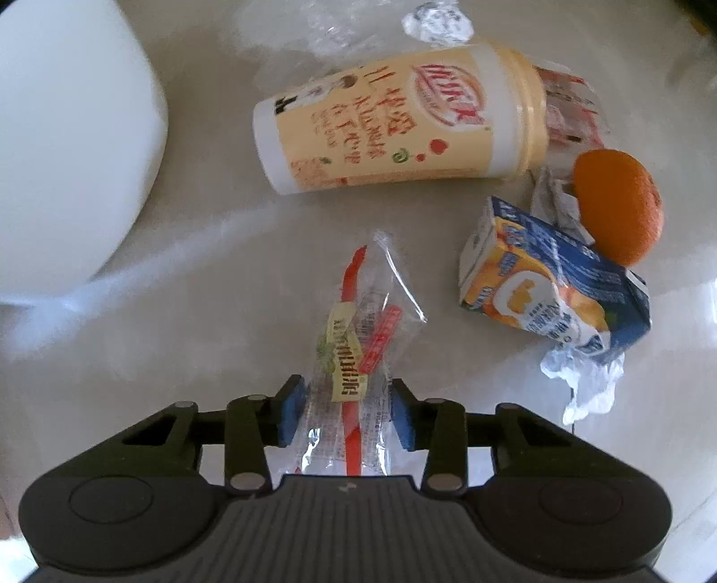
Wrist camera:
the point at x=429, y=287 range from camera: 6.5in
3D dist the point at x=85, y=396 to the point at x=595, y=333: 11.5in
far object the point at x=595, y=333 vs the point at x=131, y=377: The point at x=131, y=377
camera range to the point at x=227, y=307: 6.6in
